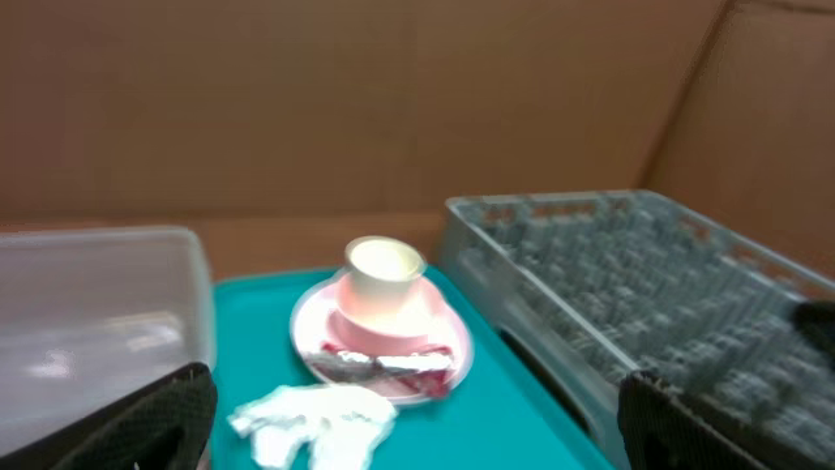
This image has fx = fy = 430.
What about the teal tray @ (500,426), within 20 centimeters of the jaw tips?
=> no
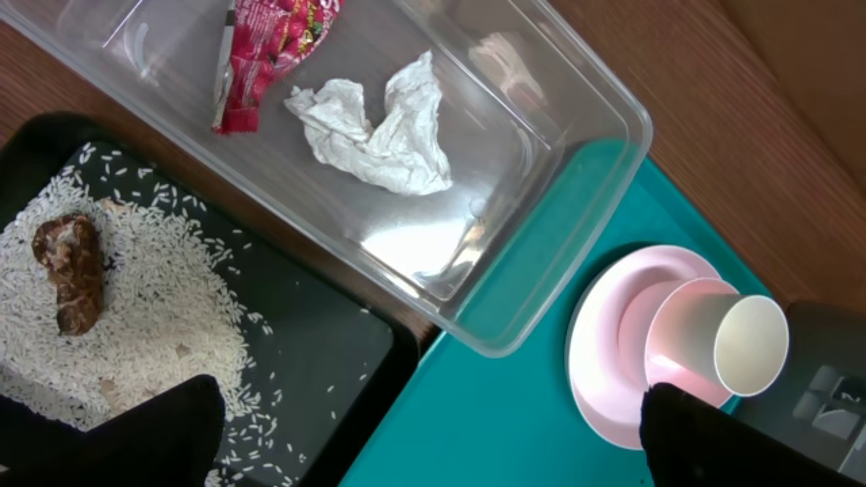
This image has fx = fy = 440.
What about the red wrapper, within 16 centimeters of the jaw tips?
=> no
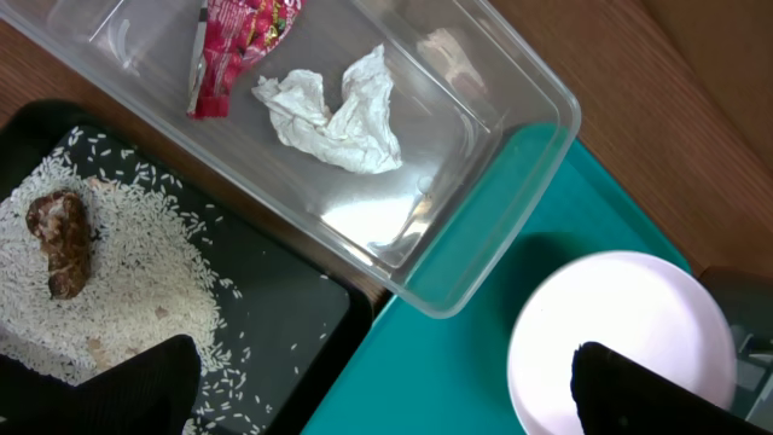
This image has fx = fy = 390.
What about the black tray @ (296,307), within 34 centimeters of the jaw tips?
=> yes
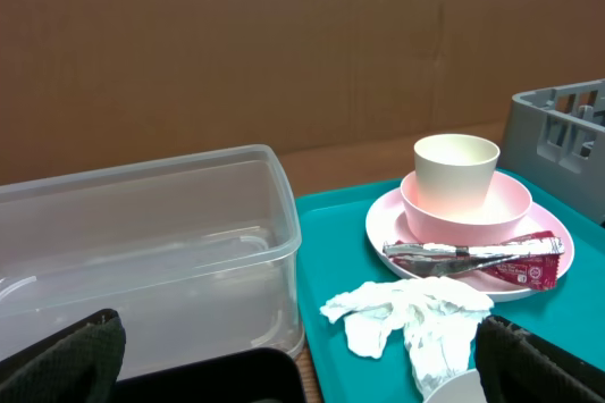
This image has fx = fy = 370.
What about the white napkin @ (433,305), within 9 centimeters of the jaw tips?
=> no
